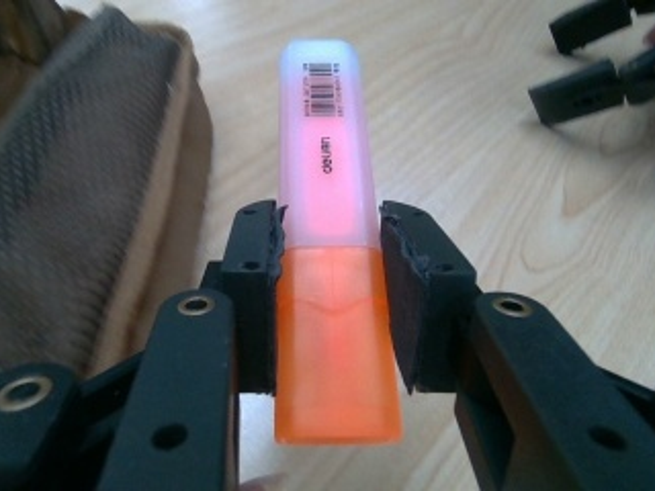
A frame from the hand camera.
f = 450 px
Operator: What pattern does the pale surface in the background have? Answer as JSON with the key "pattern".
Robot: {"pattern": "wood grain"}
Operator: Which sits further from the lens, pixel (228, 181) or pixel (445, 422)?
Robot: pixel (228, 181)
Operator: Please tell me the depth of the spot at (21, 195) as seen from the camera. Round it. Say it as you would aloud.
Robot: fourteen centimetres
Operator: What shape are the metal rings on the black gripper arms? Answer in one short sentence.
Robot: The metal rings are round.
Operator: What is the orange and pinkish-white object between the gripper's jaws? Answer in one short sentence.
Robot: It is a highlighter marker.
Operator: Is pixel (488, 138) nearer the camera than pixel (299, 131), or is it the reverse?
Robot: pixel (299, 131)
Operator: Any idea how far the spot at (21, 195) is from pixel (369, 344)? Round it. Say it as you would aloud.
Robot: twelve centimetres
